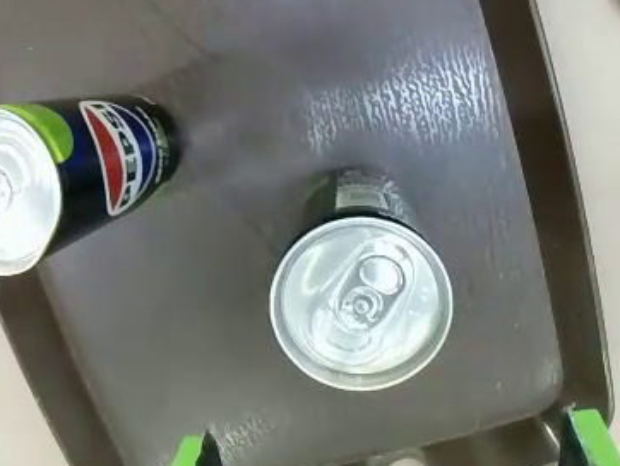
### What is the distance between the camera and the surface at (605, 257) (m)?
around 0.285 metres

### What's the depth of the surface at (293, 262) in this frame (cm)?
around 17.1 centimetres

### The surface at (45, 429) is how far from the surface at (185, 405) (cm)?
around 9.8 centimetres

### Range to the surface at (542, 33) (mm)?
around 238 millimetres

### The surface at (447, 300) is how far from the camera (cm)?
around 17.4 centimetres

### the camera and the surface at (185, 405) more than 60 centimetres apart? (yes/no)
no

